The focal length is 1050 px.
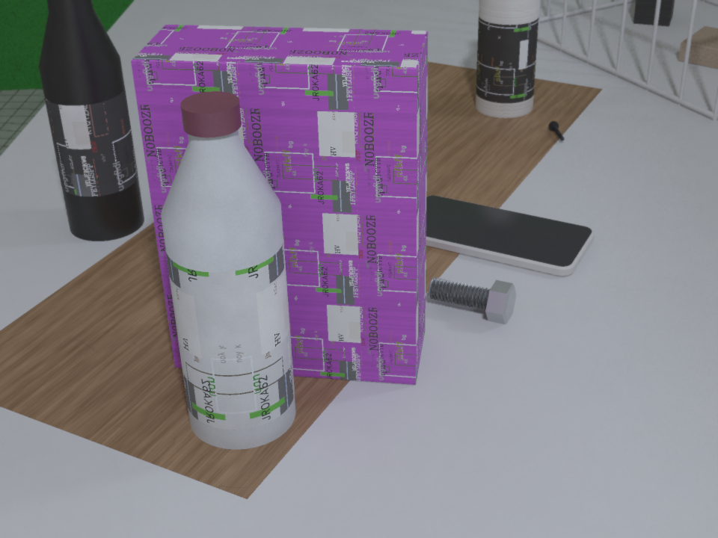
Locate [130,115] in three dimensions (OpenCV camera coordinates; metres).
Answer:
(-0.229, -0.154, 1.049)

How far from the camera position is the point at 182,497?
58.1 cm

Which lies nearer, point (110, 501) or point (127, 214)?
point (110, 501)

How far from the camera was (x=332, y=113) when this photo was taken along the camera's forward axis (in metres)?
0.573

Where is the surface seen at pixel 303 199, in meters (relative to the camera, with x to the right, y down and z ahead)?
(-0.032, -0.040, 0.604)

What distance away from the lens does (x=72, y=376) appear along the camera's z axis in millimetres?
679

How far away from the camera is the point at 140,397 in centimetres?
65.8

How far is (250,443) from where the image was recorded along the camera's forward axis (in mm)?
613

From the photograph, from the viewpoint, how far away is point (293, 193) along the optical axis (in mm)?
603

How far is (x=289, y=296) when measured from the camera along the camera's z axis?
0.640 meters

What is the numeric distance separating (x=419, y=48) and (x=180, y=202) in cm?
15.7

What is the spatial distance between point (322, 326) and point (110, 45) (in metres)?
0.287

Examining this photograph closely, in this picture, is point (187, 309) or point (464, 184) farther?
point (464, 184)

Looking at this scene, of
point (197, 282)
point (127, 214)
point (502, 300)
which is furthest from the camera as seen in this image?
point (127, 214)

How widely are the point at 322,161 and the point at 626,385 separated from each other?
24.0 centimetres

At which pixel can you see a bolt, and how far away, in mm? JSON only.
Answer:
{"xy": [555, 128], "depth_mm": 980}

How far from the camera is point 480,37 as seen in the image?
99.8 cm

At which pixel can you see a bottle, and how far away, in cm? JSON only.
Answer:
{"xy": [228, 282], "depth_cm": 55.4}

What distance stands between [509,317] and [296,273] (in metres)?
0.170
